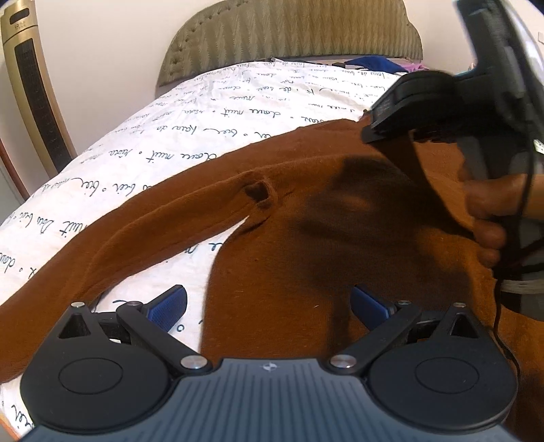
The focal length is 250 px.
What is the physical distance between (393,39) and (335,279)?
6.525 feet

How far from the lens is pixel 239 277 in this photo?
176 mm

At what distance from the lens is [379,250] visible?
0.627 feet

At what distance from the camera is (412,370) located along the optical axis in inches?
2.00

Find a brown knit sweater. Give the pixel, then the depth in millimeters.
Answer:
(306, 221), 215 millimeters

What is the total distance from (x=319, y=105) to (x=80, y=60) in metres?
0.902

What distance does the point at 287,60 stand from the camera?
104.6 centimetres

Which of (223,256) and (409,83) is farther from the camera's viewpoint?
(223,256)

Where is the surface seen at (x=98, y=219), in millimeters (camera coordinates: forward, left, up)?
(212, 169, 6)

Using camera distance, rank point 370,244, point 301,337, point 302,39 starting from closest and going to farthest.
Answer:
point 301,337 → point 370,244 → point 302,39

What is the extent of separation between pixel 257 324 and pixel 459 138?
0.184m

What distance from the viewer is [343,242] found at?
0.198 metres

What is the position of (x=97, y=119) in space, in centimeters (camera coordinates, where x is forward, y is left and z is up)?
(78.1, 68.4, 42.3)

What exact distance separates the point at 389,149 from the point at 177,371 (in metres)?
0.204

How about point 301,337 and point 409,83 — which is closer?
point 409,83

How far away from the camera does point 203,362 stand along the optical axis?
0.200 ft

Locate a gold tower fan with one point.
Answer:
[37, 91]

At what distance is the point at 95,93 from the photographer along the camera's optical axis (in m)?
0.712

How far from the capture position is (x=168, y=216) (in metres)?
0.206
